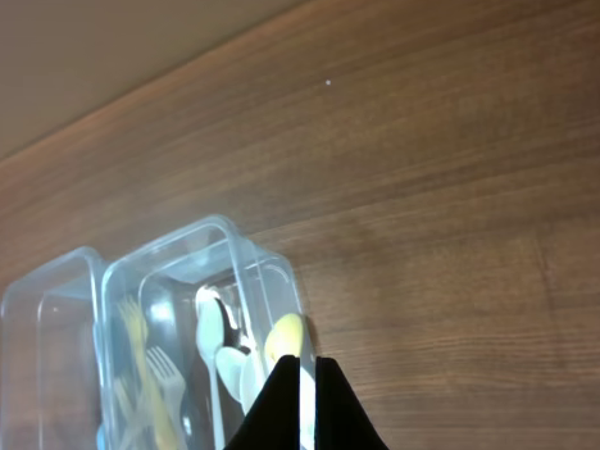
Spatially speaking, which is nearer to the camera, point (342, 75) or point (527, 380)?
point (527, 380)

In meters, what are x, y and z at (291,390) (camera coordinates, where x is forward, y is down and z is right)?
(0.076, 0.030, -0.001)

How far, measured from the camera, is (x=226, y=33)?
1.515ft

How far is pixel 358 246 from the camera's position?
1.132 ft

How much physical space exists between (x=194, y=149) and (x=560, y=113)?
345 millimetres

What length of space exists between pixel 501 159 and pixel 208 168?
281mm

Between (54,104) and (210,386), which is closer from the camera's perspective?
(210,386)

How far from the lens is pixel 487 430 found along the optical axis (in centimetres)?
27.4

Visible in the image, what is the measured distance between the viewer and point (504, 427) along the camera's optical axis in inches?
10.61

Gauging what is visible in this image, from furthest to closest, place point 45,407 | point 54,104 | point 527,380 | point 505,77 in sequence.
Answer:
point 54,104 → point 45,407 → point 505,77 → point 527,380

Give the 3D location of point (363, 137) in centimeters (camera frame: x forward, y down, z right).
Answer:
(36.5, -7.7, 5.6)

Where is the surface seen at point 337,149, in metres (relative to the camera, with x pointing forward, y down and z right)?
(0.374, -0.068, 0.034)

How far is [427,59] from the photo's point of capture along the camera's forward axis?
35.3cm

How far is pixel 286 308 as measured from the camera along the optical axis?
35.3 centimetres

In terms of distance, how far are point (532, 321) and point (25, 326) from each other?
0.564 meters

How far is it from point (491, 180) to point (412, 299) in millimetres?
107

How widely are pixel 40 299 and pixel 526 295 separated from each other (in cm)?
54.0

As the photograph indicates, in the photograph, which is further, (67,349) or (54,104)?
(54,104)

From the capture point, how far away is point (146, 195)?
475 mm

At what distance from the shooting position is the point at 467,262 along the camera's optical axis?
303 mm

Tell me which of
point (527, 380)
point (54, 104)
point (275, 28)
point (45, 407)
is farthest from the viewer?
point (54, 104)

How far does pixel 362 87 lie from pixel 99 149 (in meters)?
0.352

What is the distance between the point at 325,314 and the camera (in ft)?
1.130
